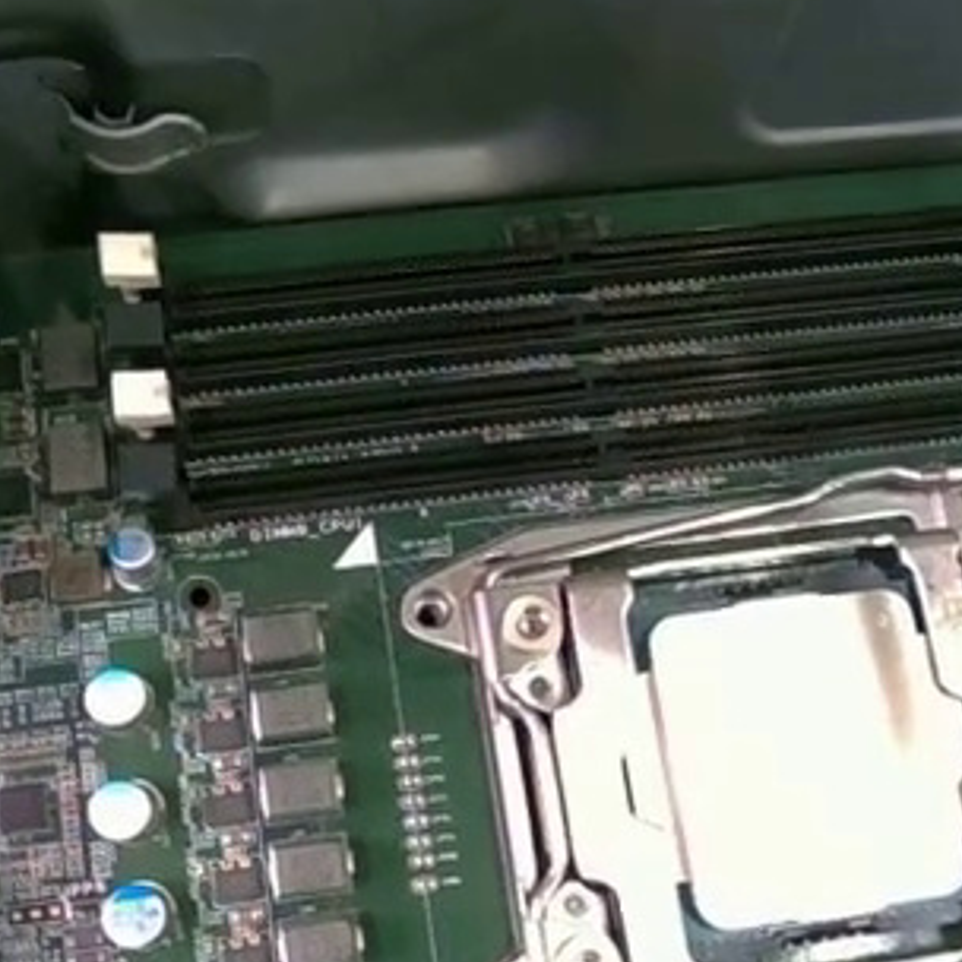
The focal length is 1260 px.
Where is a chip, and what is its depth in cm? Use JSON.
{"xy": [286, 637], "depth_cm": 17.0}
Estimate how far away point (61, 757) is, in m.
0.170
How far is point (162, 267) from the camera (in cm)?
18.7
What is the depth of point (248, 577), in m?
0.178
